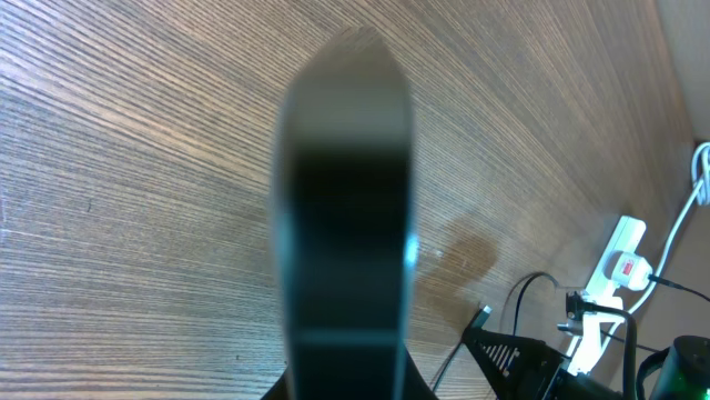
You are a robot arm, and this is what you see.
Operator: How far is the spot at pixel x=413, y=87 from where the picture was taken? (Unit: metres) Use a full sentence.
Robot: The z-distance from the camera to the spot at pixel x=413, y=87 is 0.259 metres.
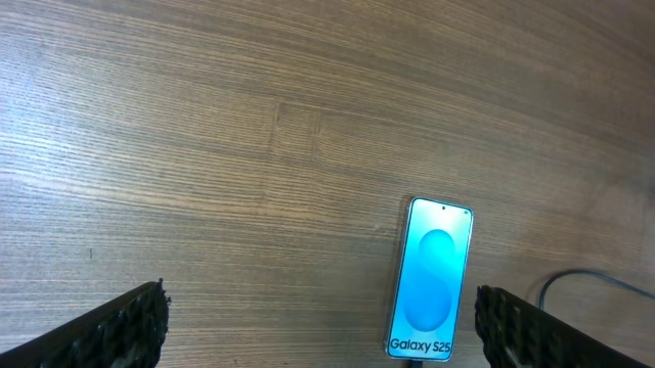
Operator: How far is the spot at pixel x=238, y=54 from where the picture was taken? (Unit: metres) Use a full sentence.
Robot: The z-distance from the camera to the spot at pixel x=238, y=54 is 0.268 metres.
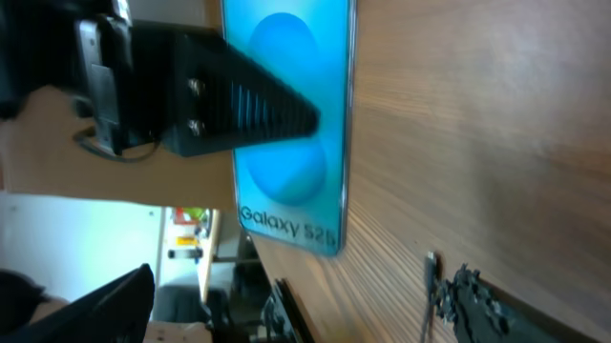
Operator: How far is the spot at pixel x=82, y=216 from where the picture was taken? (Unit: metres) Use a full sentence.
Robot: The z-distance from the camera to the spot at pixel x=82, y=216 is 2.255 metres.
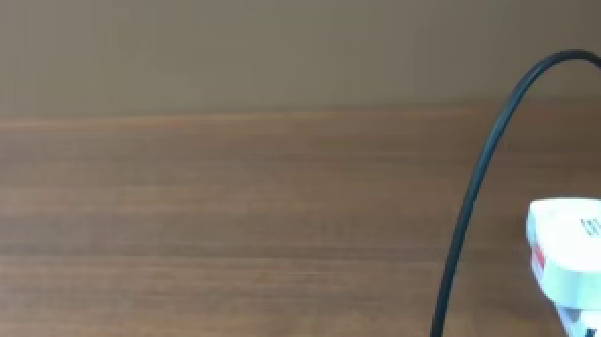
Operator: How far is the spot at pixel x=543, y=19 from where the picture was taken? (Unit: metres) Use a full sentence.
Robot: The z-distance from the camera to the spot at pixel x=543, y=19 is 0.593 metres.
